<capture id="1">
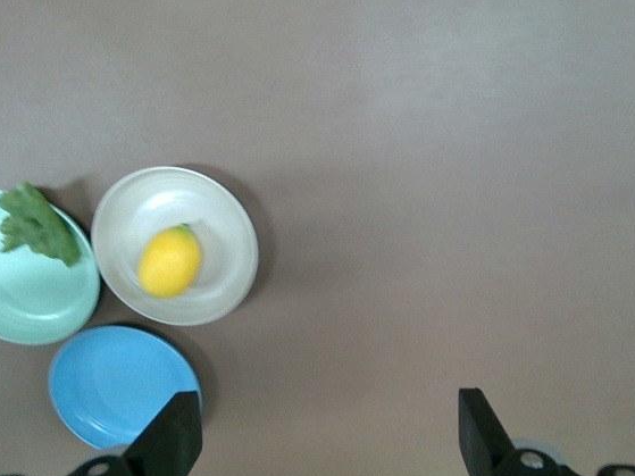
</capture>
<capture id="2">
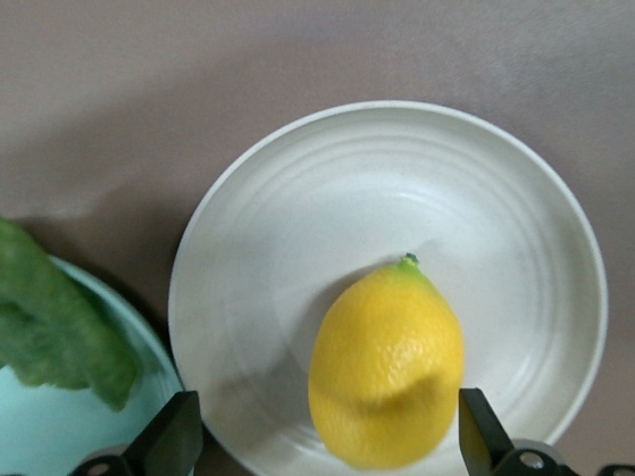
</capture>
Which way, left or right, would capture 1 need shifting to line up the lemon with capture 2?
right
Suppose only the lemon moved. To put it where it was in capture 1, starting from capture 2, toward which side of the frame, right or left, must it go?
left
